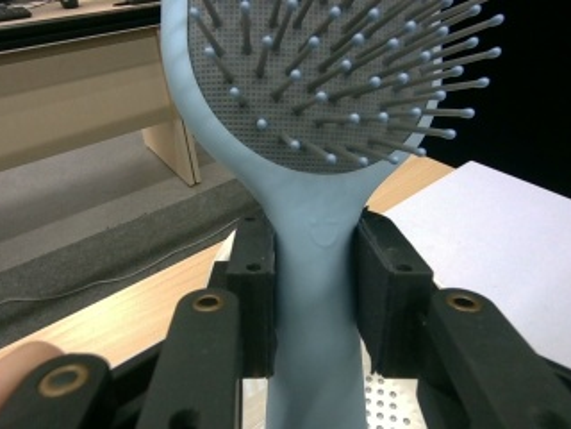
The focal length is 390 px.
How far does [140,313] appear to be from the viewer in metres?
0.37

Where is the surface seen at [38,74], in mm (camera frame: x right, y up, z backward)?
(-807, 457, -1234)

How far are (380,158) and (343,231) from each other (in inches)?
0.76

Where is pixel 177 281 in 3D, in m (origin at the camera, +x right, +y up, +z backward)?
(-0.112, -0.069, -0.398)

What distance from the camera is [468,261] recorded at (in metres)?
0.37

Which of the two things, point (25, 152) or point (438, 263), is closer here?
point (438, 263)

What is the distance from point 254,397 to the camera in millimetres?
246

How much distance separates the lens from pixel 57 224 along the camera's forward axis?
1621 millimetres

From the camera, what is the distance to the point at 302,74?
8.4 cm

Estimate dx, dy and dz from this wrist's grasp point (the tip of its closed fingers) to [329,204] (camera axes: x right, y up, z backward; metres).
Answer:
(0.002, 0.009, 0.021)

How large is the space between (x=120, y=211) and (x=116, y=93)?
51.9 centimetres

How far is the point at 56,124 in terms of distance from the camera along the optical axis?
135.0 cm

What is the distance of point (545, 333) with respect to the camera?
0.31 meters

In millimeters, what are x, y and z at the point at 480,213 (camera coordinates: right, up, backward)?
(217, 1, -432)

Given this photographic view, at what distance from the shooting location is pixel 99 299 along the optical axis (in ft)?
4.19

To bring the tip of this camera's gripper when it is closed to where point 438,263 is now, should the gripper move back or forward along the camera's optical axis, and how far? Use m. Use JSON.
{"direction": "forward", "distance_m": 0.260}

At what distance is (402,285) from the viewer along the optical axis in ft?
0.25

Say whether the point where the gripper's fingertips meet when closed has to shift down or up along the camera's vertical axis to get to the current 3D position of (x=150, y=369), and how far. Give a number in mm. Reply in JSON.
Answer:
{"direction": "down", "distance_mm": 21}

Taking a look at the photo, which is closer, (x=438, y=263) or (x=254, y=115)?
(x=254, y=115)

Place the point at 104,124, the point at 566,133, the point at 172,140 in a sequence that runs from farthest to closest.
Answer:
the point at 172,140, the point at 104,124, the point at 566,133

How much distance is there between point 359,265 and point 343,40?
0.05m

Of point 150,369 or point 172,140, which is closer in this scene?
point 150,369

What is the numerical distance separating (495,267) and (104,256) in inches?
55.09

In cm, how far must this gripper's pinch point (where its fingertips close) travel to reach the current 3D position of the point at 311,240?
2.0

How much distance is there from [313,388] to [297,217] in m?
0.04

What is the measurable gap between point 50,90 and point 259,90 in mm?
1485

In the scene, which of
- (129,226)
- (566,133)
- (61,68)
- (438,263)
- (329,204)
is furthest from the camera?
(129,226)
